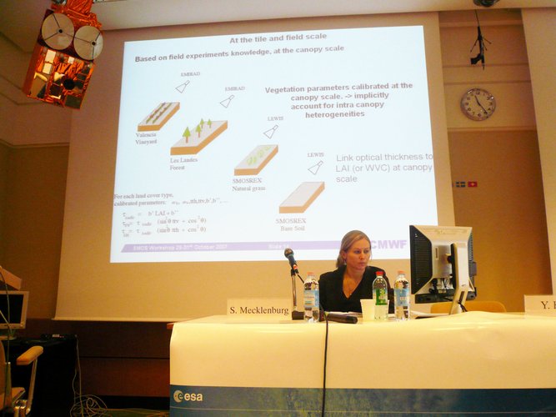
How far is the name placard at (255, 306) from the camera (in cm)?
209.0
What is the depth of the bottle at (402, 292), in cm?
196.0
